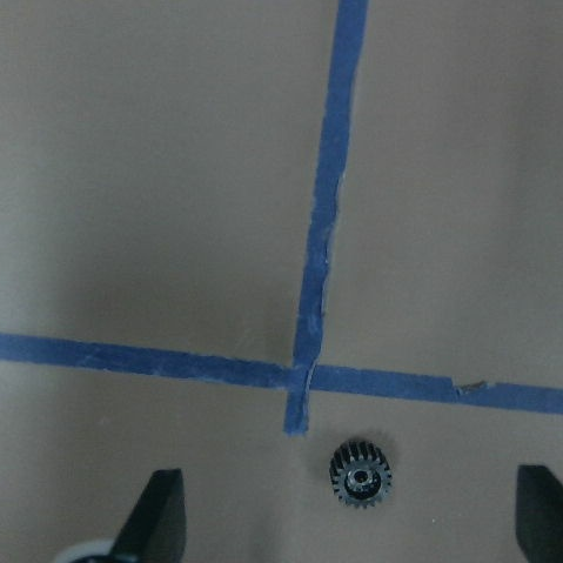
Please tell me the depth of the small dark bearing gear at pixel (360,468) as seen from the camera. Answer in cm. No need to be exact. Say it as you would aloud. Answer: twenty centimetres
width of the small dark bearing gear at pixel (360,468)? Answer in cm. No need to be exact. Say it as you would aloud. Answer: two centimetres
